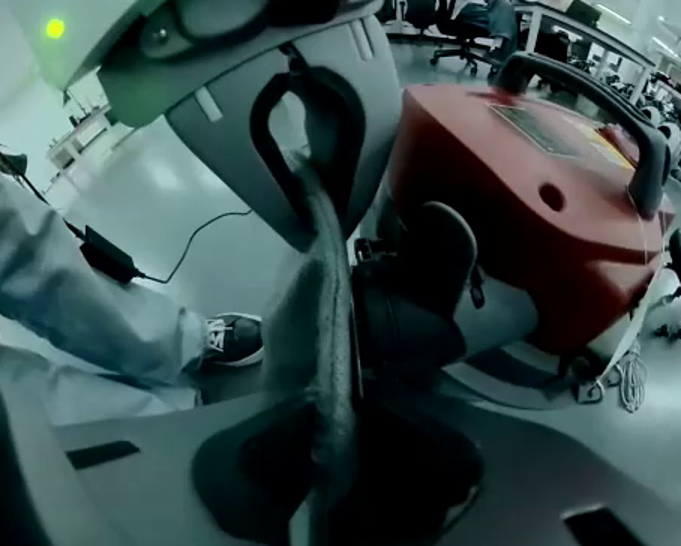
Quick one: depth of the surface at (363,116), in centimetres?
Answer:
Seen from the camera, the surface at (363,116) lies at a depth of 7.9 cm.
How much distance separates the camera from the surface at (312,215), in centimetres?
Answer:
The distance from the camera to the surface at (312,215) is 9.8 cm.
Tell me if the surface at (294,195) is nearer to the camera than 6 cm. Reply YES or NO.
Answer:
NO
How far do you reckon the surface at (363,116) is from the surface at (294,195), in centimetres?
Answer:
The distance separating the surface at (363,116) and the surface at (294,195) is roughly 4.5 cm.
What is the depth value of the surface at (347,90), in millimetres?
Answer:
The surface at (347,90) is at a depth of 72 mm.
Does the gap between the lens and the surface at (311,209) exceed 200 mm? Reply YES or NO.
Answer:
NO
